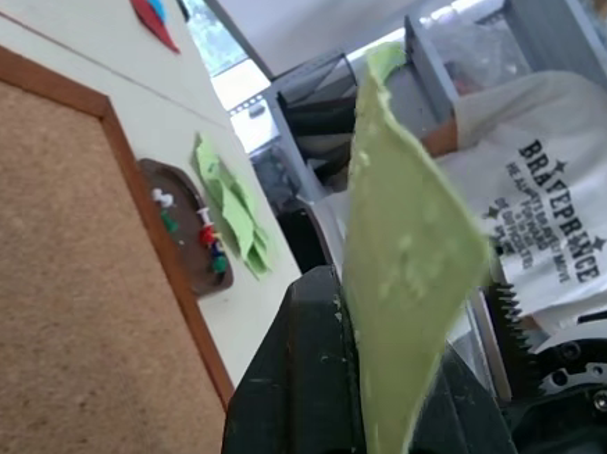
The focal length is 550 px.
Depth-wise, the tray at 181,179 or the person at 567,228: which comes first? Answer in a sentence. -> The tray is in front.
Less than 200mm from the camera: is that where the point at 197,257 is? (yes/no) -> no
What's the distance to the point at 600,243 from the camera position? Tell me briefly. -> About 993mm from the camera.
